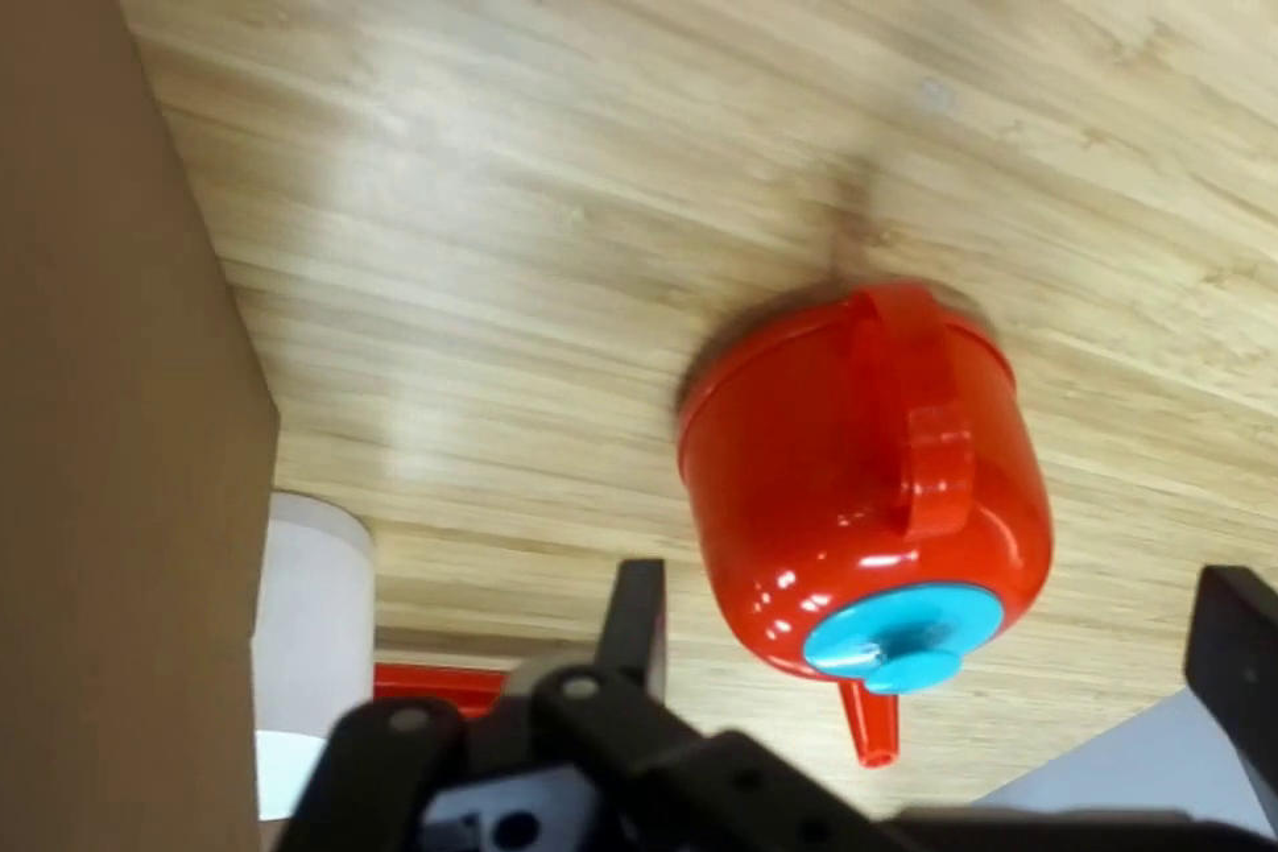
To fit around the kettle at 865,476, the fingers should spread 10 centimetres.
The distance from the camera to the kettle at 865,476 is 25 centimetres.
